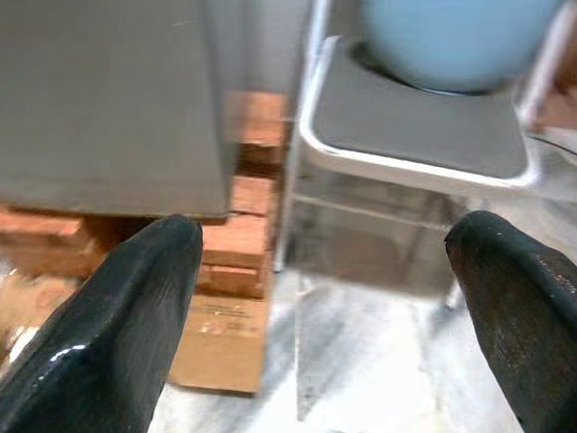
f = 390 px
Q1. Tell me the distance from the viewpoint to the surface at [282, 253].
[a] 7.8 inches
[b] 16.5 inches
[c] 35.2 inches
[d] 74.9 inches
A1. [c]

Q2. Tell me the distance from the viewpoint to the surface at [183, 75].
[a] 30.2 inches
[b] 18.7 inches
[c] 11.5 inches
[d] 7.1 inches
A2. [b]

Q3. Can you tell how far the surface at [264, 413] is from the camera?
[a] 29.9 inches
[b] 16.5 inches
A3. [a]

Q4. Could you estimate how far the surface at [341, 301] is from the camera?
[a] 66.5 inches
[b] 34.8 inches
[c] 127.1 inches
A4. [b]

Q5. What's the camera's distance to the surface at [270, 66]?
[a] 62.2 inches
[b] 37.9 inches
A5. [b]

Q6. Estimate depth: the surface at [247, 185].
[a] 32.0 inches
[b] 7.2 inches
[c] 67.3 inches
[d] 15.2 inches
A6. [a]

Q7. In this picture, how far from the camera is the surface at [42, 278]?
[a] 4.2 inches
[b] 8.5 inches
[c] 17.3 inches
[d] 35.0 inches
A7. [d]

